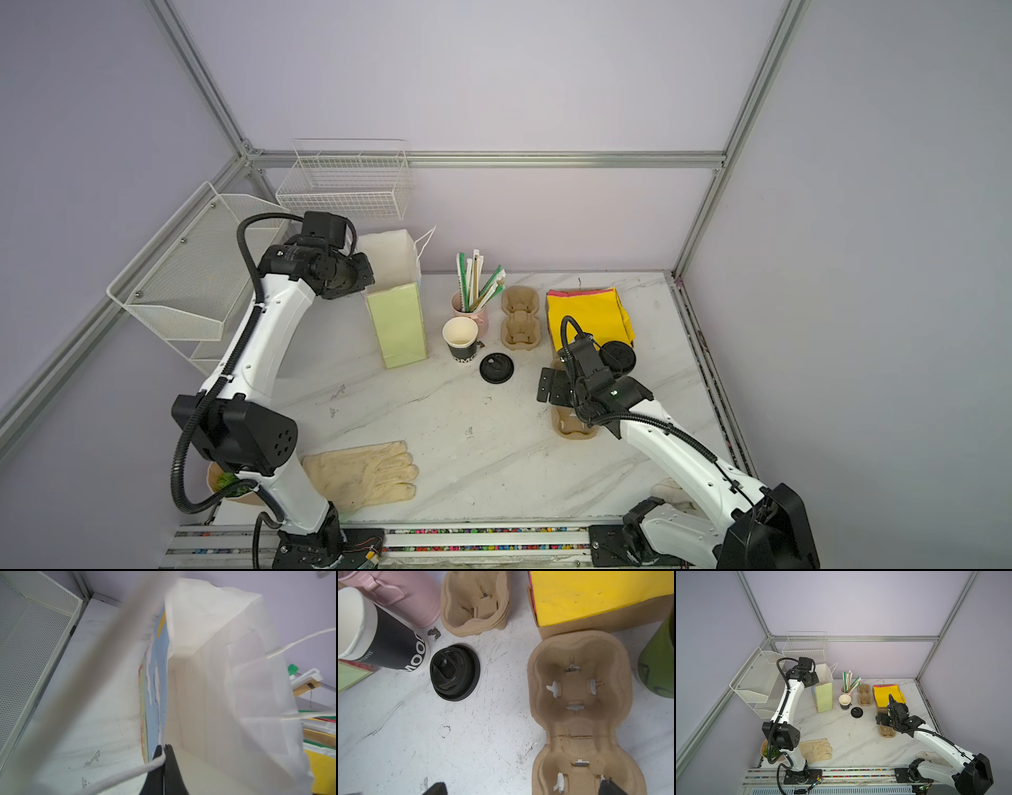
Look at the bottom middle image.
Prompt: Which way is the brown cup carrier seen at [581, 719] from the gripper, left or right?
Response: right

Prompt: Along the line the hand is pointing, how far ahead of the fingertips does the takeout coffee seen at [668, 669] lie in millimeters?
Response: 58

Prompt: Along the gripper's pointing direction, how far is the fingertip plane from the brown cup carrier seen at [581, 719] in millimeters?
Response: 83

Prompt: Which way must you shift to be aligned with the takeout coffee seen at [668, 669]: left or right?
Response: right

